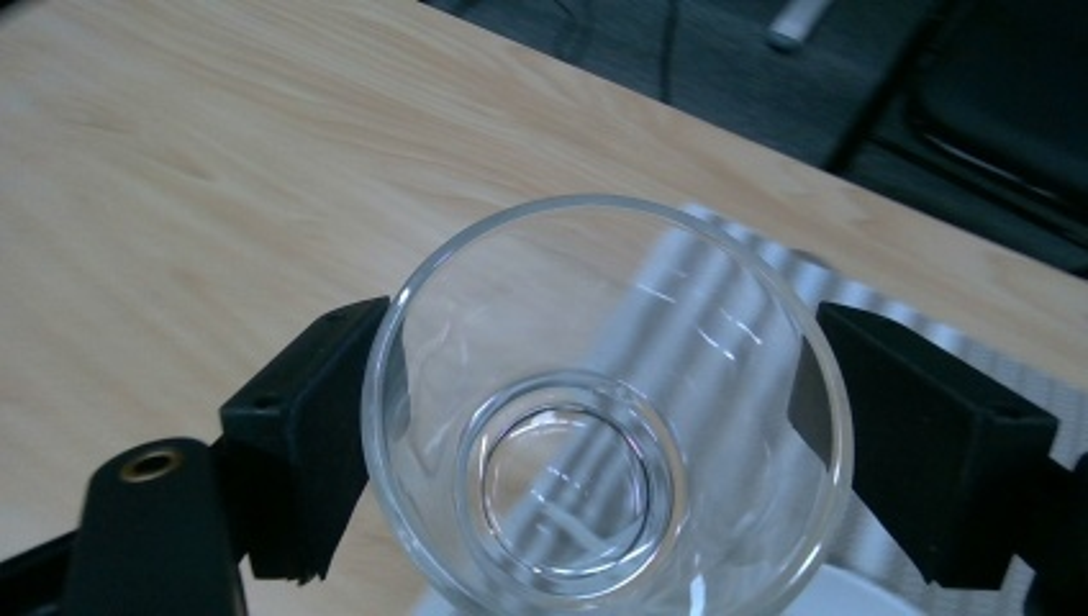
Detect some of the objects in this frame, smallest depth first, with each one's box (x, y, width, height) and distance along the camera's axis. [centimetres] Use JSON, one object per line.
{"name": "gray ribbed mat", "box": [416, 205, 672, 411], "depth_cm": 23.0}
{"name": "black chair", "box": [829, 0, 259, 275], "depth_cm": 59.0}

